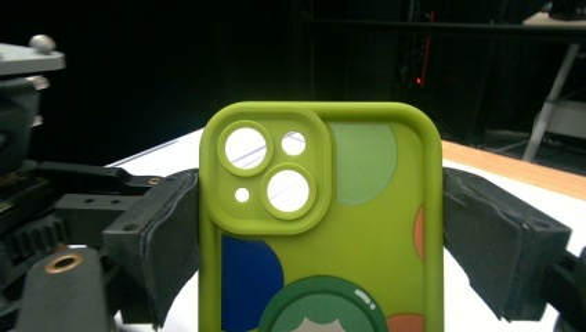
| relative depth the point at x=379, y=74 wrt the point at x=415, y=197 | 59.2 inches |
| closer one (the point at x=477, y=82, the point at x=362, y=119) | The point at x=362, y=119 |
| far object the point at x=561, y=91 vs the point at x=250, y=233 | The point at x=561, y=91 |
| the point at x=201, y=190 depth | 3.5 inches |
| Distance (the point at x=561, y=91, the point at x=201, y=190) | 68.2 inches |
